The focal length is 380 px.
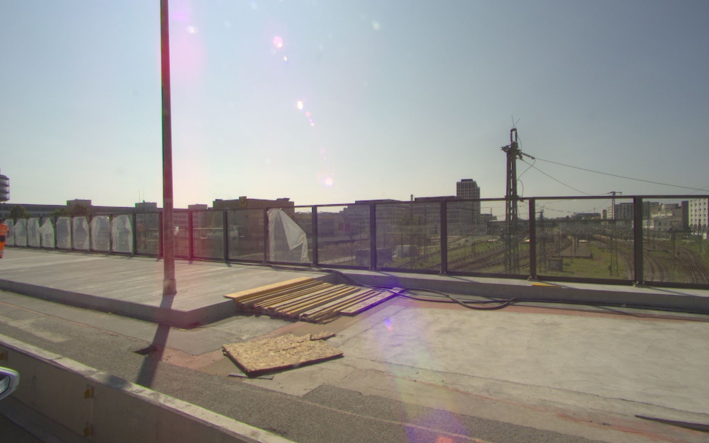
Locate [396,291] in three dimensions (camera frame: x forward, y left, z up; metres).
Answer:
(8.63, -0.97, -1.54)

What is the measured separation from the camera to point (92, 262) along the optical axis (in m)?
13.7

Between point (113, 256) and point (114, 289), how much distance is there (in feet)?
29.2

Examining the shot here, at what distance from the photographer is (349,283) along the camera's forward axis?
32.4 ft

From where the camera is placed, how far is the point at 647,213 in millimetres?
7681

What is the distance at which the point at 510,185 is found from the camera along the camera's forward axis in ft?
62.6

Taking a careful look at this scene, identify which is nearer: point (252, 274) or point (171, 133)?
point (171, 133)

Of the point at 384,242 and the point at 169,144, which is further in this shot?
the point at 384,242

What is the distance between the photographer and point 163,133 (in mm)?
7555

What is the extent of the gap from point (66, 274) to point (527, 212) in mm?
12463

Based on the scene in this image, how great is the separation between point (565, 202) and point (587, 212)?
0.47 meters

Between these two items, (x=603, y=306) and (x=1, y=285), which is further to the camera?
(x=1, y=285)

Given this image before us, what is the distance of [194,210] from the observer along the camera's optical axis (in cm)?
1453

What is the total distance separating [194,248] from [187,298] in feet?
25.7

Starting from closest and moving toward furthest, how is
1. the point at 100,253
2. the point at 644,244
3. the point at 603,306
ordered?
the point at 603,306
the point at 644,244
the point at 100,253

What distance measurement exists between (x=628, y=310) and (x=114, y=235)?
19.4 m

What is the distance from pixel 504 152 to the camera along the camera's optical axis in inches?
747

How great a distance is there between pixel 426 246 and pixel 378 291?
180 centimetres

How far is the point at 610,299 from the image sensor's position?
24.2 ft

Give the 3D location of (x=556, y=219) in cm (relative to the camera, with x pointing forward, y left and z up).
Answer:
(836, -447, 3)

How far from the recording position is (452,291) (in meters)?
8.56

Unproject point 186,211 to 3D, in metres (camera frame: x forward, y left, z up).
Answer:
(14.79, 6.61, 0.37)

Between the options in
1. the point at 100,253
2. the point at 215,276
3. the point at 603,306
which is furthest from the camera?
the point at 100,253
